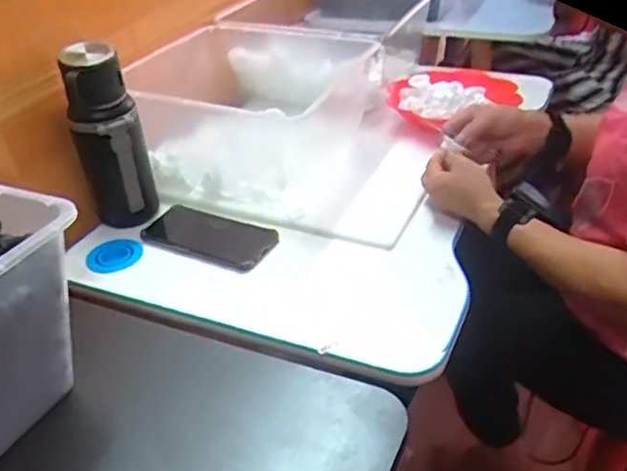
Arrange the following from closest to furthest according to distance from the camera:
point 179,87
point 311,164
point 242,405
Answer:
point 242,405, point 311,164, point 179,87

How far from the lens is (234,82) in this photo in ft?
3.35

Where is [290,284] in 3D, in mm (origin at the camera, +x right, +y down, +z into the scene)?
(-31, 67, 883)

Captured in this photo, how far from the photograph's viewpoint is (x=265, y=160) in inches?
31.56

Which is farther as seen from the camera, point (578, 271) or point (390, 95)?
point (390, 95)

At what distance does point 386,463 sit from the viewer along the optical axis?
0.41m

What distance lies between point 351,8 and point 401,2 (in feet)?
0.52

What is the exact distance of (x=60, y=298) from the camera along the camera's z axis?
0.43m

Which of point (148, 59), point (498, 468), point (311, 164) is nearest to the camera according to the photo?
point (311, 164)

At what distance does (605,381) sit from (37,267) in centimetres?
61.0

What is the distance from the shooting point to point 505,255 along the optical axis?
715 millimetres

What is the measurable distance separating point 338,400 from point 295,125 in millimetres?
389

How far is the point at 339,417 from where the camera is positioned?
441mm

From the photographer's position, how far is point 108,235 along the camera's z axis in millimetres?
813

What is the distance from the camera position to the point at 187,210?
0.84 meters

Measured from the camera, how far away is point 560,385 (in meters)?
0.78

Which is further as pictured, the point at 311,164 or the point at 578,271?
the point at 311,164

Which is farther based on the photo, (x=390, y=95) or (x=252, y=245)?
(x=390, y=95)

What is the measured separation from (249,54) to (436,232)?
44.2 centimetres

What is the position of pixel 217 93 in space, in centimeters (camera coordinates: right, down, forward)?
(-15.4, -23.0, 104.5)

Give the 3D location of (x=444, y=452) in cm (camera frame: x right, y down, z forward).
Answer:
(25.6, 42.6, 127.1)

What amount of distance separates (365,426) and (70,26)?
60.1 cm

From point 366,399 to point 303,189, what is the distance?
1.322 ft
